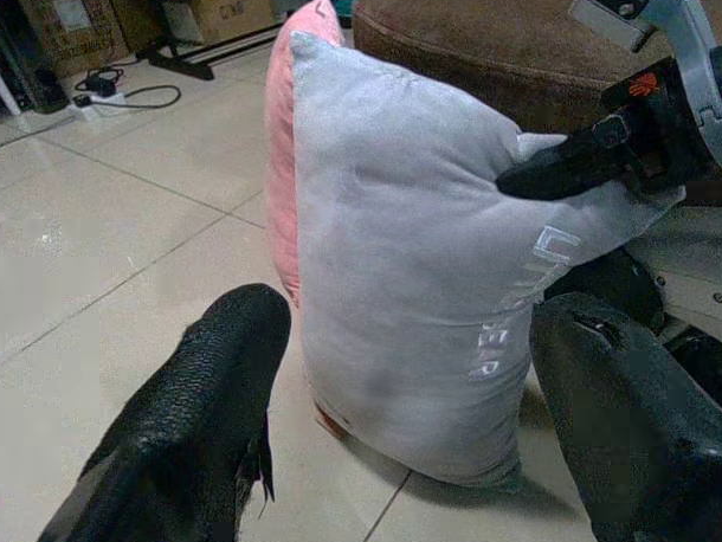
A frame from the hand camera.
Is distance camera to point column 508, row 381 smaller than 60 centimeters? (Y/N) Y
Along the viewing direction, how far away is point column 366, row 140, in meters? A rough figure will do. Looking through the camera, point column 366, row 140 is about 0.32 meters away.
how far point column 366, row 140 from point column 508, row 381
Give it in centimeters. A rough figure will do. The estimated distance from point column 508, row 381 to point column 366, row 140 is 23 centimeters.
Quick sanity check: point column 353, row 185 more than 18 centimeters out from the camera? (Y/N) Y
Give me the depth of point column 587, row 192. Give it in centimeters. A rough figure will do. The estimated depth of point column 587, row 192 from the camera is 28 centimeters.
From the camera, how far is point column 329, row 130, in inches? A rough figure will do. The camera is separated from point column 329, row 130 by 13 inches.
